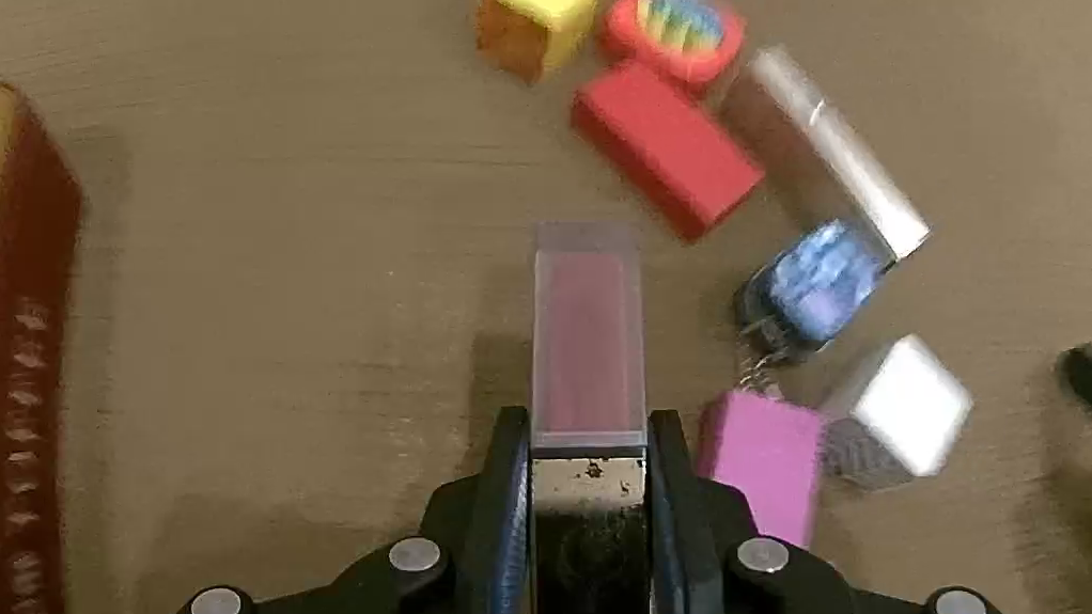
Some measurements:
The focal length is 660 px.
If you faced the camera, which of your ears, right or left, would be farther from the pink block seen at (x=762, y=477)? Right.
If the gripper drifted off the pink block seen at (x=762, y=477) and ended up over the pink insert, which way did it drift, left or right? Left.
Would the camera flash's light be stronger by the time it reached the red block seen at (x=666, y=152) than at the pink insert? No.
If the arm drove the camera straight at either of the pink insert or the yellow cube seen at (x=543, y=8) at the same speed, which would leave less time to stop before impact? The pink insert.
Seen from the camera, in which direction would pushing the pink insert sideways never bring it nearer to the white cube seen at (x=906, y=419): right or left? Left.
